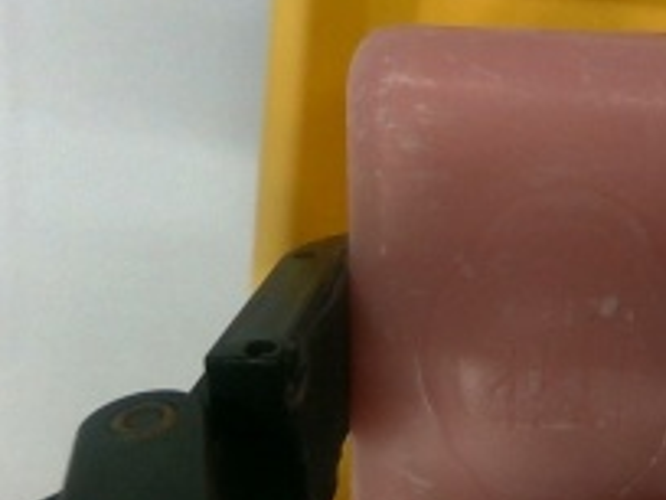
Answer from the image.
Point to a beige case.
I'd need a view that shows the beige case, and this one doesn't.

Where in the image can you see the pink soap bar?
[566, 341]

